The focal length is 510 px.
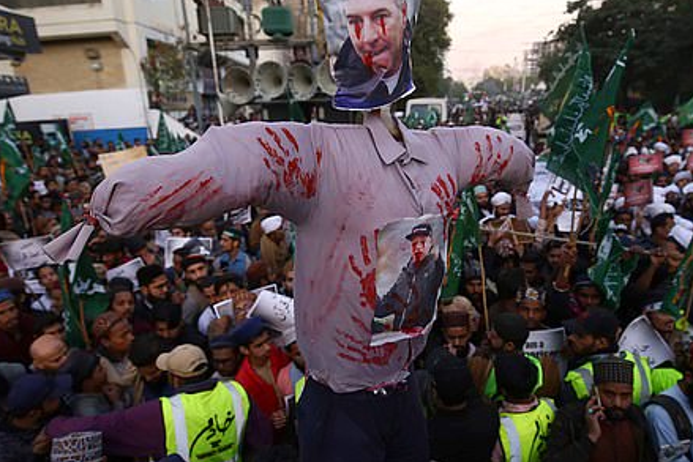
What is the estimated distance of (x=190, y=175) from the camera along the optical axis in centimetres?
108

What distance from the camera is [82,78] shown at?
26404 millimetres

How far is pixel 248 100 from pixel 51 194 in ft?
22.0

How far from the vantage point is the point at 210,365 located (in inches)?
154

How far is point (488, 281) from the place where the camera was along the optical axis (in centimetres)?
523

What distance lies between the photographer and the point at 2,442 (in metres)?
2.82

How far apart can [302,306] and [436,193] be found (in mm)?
501

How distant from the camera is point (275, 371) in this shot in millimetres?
3530

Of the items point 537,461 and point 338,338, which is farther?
point 537,461

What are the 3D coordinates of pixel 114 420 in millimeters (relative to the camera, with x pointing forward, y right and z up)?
(2652, -1207, -988)

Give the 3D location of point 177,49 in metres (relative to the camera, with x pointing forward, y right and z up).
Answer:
(27.62, -8.94, 9.59)

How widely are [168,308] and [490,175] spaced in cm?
322

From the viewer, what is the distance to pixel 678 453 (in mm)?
2344

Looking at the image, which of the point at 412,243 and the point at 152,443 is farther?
the point at 152,443

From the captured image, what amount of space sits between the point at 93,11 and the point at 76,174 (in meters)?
16.7

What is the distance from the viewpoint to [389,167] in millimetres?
1378

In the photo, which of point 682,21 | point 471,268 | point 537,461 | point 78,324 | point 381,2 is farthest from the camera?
point 682,21

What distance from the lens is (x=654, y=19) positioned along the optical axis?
2819 cm

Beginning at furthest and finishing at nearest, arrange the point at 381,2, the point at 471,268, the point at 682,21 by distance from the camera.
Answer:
the point at 682,21 → the point at 471,268 → the point at 381,2

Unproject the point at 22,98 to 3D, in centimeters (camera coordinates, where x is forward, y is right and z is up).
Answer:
(2616, -1618, 660)

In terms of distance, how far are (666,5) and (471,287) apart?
3141cm

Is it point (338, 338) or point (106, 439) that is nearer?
point (338, 338)

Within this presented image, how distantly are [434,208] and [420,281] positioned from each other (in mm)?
210
